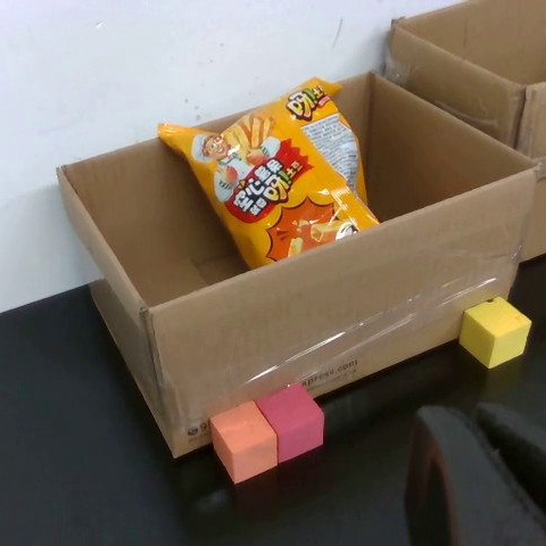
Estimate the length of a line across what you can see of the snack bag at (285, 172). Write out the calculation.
Actual size ≈ 13.5 cm
Opposite edges: (207, 196), (360, 150)
Size in pixels = √((360 − 207)² + (196 − 150)²) = 160 px
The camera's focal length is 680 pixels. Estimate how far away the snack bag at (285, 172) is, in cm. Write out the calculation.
Distance = focal length × actual size / size in pixels = 680 × 13.5 / 160 = 57.4 cm
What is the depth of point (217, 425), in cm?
49.0
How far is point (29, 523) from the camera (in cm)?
48.2
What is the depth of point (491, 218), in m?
0.50
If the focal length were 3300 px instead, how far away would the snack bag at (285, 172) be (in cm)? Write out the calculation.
Distance = focal length × actual size / size in pixels = 3300 × 13.5 / 160 = 278.4 cm
